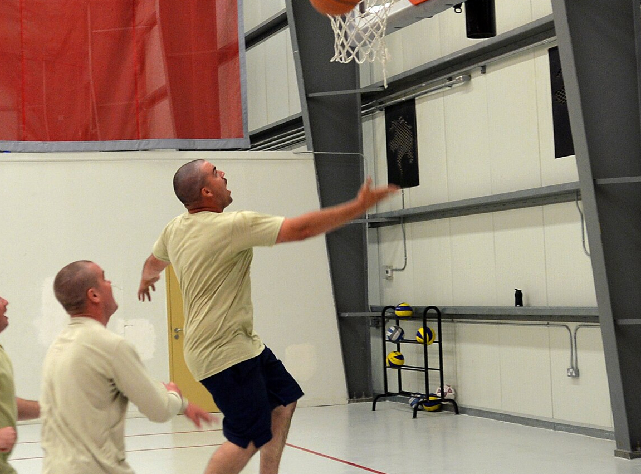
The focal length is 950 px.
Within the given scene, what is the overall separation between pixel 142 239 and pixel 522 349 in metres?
5.70

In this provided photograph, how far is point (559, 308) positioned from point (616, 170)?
2030 mm

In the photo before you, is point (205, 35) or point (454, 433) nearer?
point (454, 433)

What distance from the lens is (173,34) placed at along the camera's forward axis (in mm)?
14675

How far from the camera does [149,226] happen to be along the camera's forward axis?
14.1m

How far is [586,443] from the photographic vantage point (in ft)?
34.7

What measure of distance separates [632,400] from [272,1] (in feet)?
35.7

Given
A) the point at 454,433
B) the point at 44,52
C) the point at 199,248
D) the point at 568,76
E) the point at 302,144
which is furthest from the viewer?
the point at 302,144

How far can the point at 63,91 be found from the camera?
552 inches

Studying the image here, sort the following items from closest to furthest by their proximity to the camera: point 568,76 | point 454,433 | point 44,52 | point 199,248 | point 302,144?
point 199,248 < point 568,76 < point 454,433 < point 44,52 < point 302,144

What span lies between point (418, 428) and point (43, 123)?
699cm

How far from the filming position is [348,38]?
1060 centimetres

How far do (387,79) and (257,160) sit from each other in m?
2.37

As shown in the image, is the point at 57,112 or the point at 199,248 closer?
the point at 199,248

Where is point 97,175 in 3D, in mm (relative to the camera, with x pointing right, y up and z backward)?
(-3307, 914, -13983)

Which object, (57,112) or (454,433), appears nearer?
(454,433)

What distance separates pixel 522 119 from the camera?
476 inches

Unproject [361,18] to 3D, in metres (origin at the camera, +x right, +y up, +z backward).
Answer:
(0.38, 2.07, -9.29)

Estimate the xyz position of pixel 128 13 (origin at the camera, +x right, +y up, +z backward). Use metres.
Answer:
(-2.91, 3.39, -14.49)

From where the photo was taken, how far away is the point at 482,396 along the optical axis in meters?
13.0

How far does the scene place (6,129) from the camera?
13740 millimetres

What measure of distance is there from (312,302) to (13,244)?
15.2ft

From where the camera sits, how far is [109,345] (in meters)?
3.75
